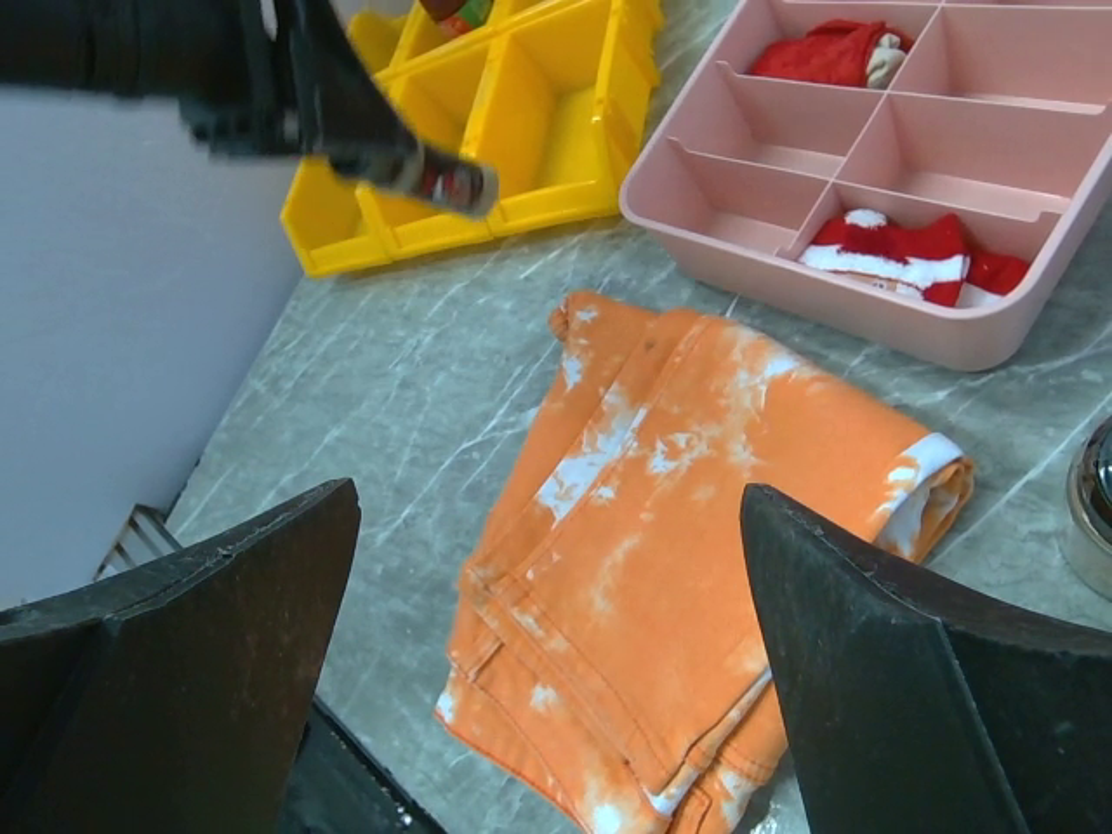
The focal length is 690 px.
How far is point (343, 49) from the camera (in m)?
0.324
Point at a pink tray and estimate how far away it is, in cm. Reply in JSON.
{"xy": [991, 129], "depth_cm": 35.3}
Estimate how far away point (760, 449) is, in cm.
36.7
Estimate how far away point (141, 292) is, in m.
0.689
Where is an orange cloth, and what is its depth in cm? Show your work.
Location: (612, 678)
Opposite edges: (542, 791), (790, 353)
Span in pixels = √((790 - 542)² + (791 - 353)²) = 503 px
True span ≈ 28.0 cm
Distance = focal length × true span / span in pixels = 690 × 28.0 / 503 = 38.4 cm
